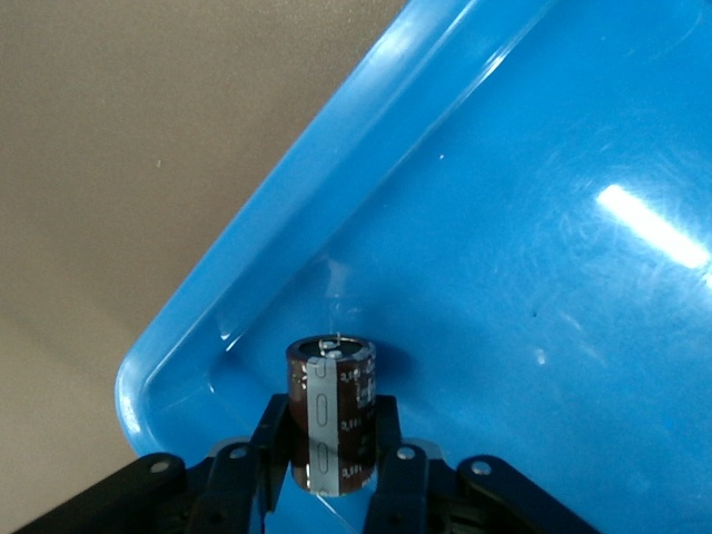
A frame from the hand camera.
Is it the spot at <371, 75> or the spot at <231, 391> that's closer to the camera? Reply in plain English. The spot at <371, 75> is closer.
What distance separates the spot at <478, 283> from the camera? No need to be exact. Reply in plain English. The depth is 147 mm.
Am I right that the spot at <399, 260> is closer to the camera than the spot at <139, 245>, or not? Yes.
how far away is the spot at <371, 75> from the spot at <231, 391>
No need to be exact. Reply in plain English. Roughly 136 mm.
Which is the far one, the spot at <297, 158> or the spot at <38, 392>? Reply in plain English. The spot at <38, 392> is further away.
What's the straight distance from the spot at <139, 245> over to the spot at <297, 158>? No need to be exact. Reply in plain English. The distance is about 97 mm.
